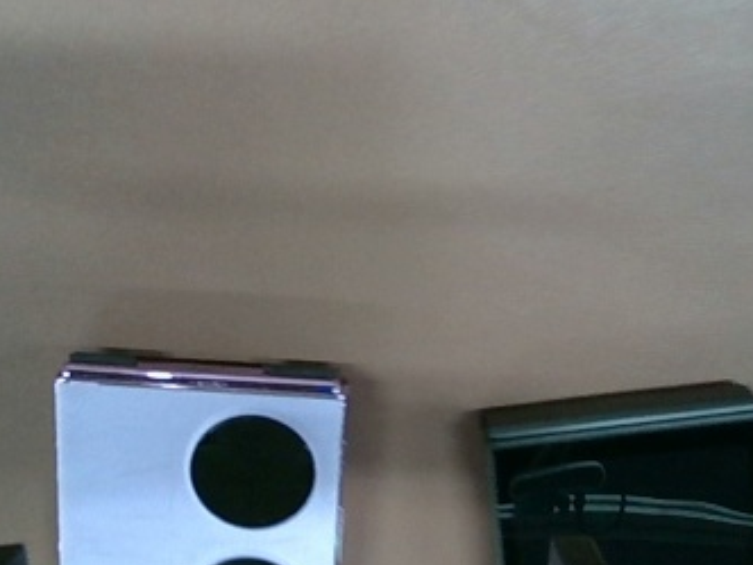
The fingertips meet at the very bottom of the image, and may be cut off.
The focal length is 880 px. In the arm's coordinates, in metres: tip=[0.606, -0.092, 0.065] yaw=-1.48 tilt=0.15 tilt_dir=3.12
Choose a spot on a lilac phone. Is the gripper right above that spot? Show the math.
Lilac phone: at (205, 513)
Spot straight below the gripper: (312, 417)
Offset right in the picture ≈ -0.029 m
Offset up in the picture ≈ -0.027 m
Picture right, in the arm's axes = (cos(yaw), sin(yaw)) = (cos(-1.48), sin(-1.48)) = (0.091, -0.996)
Picture up, in the arm's axes = (-sin(yaw), cos(yaw)) = (0.996, 0.091)
Move = offset right × picture right + offset up × picture up = -0.029 × (0.091, -0.996) + (-0.027) × (0.996, 0.091) = (-0.030, 0.026) m
Goal = tip + move = (0.606, -0.092) + (-0.030, 0.026) = (0.576, -0.066) m
Length of the move = √((-0.030)² + 0.026²) = 0.040 m
Lined up (within 0.02 m)? 0.040 ≥ 0.02, so no
